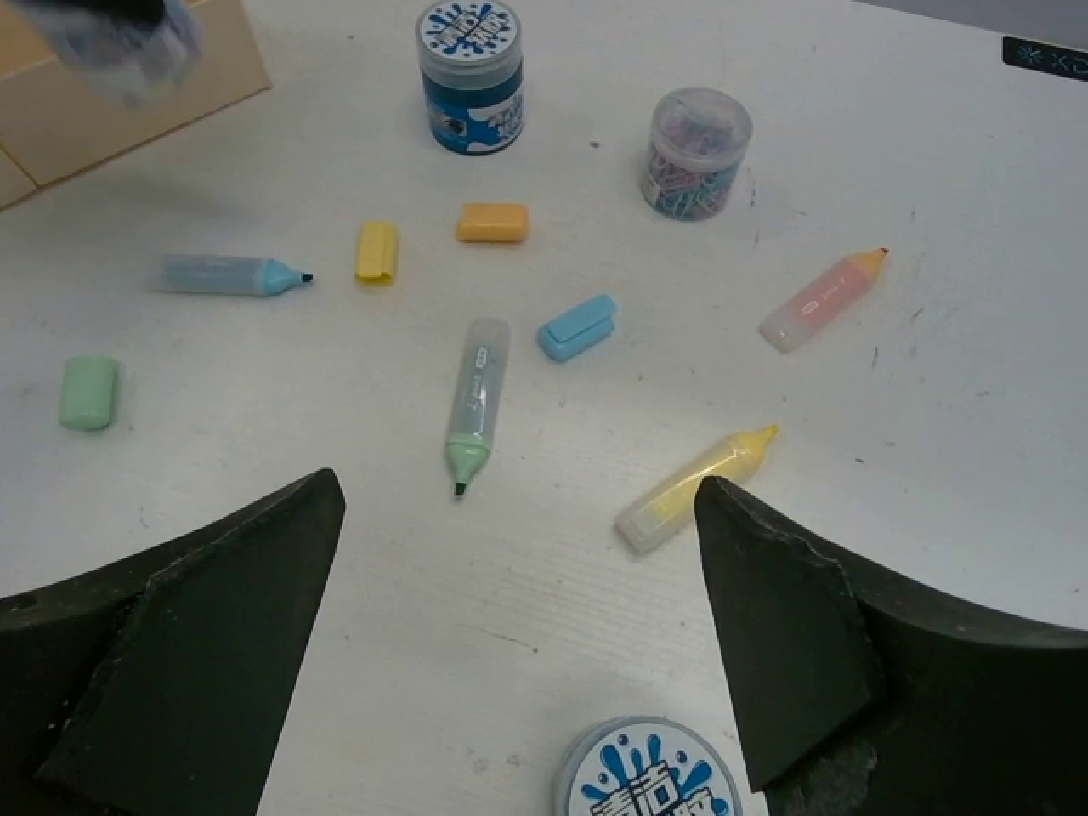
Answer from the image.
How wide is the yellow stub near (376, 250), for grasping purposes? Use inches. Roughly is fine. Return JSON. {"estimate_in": 1}
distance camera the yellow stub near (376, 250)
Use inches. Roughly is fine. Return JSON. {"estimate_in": 15}
